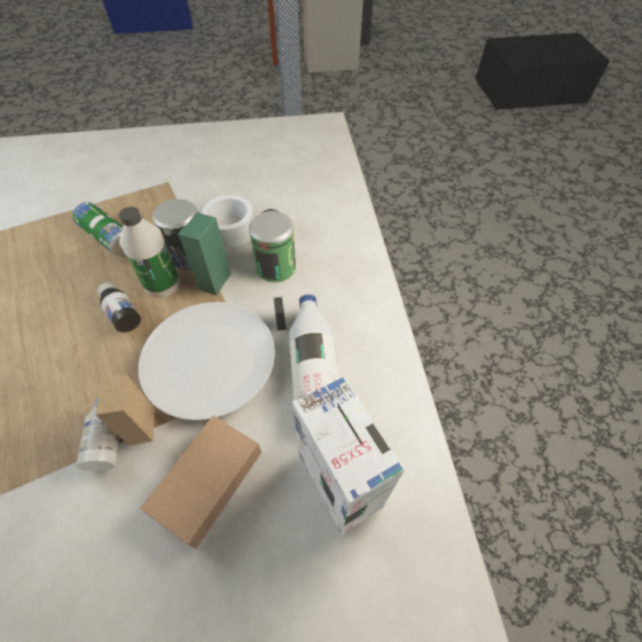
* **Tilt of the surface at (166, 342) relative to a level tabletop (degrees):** 24
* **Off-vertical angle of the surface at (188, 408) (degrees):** 64
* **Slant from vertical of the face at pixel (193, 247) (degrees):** 0
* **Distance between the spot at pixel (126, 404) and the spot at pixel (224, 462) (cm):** 14
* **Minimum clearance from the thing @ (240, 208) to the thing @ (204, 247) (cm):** 6
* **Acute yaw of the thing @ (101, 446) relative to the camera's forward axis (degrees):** 7
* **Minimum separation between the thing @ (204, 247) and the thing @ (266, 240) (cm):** 5
